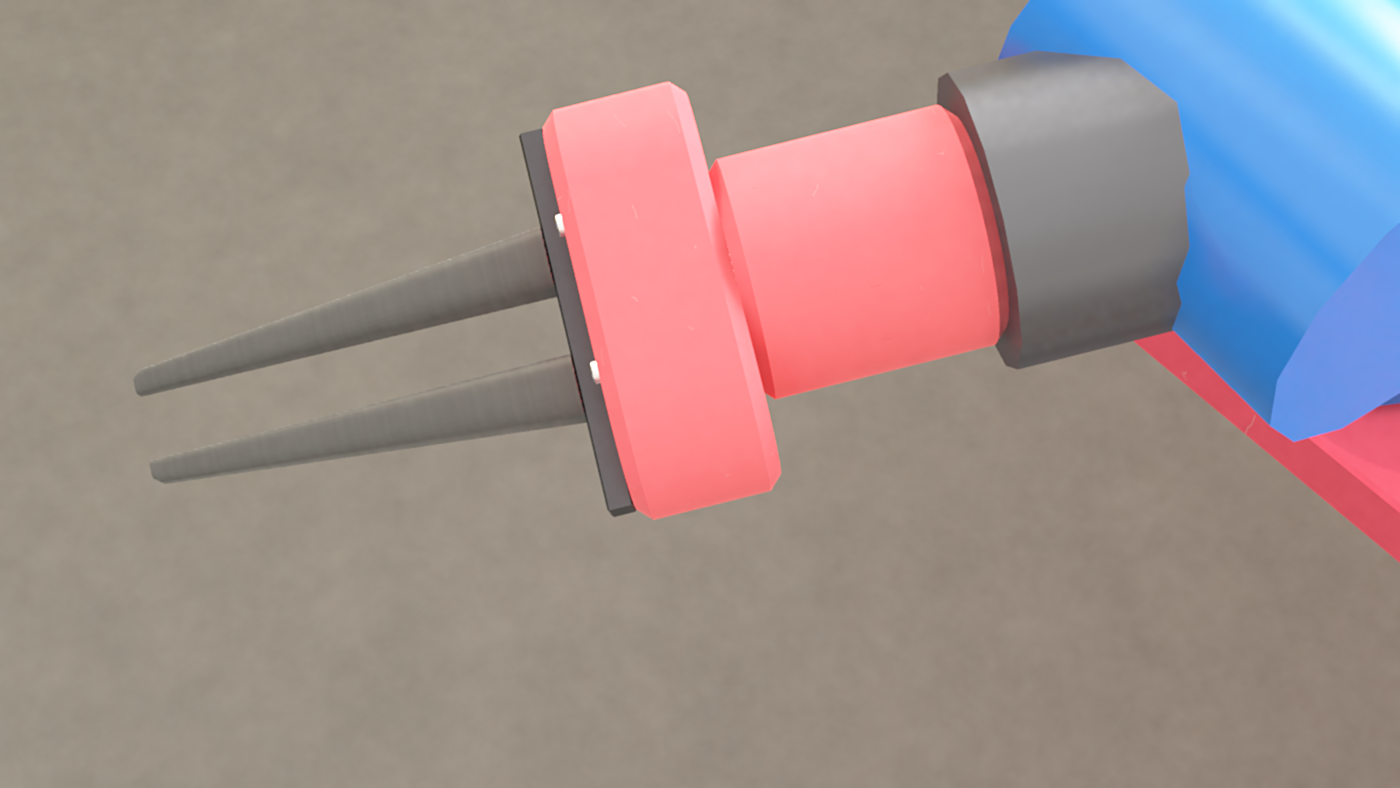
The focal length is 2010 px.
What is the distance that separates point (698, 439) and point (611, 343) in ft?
0.091

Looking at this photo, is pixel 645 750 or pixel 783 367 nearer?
pixel 783 367

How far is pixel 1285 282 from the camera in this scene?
0.410m

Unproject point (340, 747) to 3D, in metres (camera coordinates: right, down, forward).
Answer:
(-0.288, 0.284, 1.614)

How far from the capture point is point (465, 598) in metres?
1.696

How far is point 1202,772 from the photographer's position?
160.8 cm

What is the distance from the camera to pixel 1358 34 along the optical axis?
41.8 centimetres

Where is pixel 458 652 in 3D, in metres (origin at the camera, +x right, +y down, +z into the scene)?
(-0.200, 0.214, 1.665)

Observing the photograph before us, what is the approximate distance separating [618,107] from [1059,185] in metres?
0.099

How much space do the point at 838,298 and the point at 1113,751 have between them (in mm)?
1261

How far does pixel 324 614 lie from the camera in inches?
66.36

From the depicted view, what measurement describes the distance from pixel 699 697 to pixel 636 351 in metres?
1.240

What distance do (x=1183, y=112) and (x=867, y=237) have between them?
0.235 feet

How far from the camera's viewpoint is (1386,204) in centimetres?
39.9

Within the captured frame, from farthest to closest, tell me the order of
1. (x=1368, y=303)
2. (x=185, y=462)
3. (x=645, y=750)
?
(x=645, y=750), (x=185, y=462), (x=1368, y=303)

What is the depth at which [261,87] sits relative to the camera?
204.7 centimetres

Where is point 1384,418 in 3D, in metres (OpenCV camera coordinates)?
(0.273, 0.010, 0.801)

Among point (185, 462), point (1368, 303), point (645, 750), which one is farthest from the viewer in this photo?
point (645, 750)

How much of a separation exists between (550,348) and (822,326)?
1.427m

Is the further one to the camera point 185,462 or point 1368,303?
point 185,462

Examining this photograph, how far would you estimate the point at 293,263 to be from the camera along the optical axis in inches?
75.20

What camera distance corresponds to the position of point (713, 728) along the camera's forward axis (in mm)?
1627
